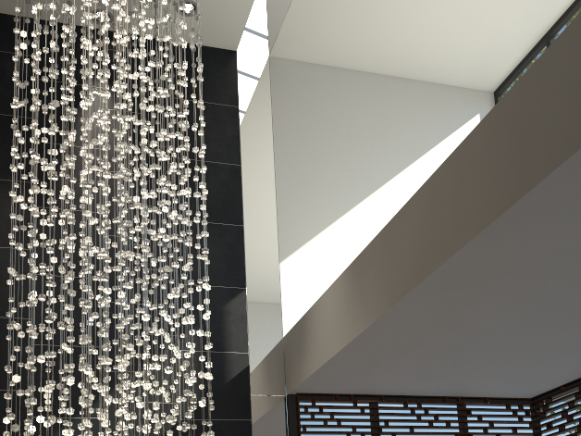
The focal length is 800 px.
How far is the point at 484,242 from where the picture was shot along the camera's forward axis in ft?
12.5

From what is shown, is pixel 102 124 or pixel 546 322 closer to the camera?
pixel 546 322

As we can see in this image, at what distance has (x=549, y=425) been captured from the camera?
6615mm

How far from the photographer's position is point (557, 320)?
492 cm

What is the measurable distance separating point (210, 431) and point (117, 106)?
6.92 feet

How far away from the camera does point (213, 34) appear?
24.5 feet

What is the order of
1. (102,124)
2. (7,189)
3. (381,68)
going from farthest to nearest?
1. (381,68)
2. (7,189)
3. (102,124)

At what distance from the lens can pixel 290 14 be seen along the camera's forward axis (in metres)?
7.28

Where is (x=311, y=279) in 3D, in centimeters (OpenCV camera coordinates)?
(18, 52, 690)

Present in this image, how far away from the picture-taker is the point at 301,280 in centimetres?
686

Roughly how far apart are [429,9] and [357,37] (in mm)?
663

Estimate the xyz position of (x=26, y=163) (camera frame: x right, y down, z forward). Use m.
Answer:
(-2.07, -0.40, 6.60)

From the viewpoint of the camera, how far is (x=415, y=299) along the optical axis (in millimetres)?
4451

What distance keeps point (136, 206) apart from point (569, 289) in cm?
277

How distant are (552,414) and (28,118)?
4.93 metres

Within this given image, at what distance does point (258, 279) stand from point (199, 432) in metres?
1.41

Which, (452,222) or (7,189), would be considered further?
(7,189)

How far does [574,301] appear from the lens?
4604 mm

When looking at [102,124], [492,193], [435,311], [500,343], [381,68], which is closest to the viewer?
[492,193]

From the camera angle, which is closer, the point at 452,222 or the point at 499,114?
the point at 499,114

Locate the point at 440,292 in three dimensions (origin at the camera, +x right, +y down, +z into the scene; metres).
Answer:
(0.82, 0.40, 4.38)

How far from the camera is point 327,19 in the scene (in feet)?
24.1

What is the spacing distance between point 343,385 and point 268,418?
67cm
